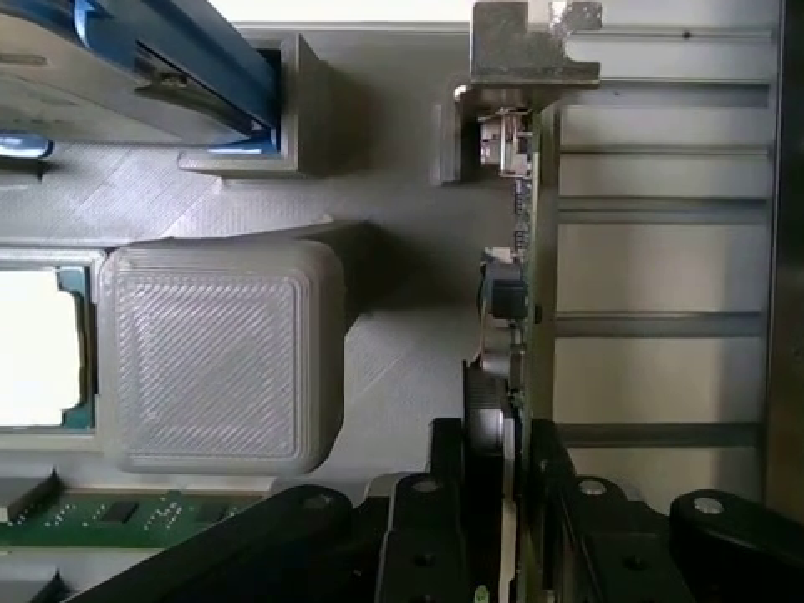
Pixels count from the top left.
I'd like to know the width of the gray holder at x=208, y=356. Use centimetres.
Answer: 3 centimetres.
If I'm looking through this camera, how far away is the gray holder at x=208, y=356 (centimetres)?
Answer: 8 centimetres.
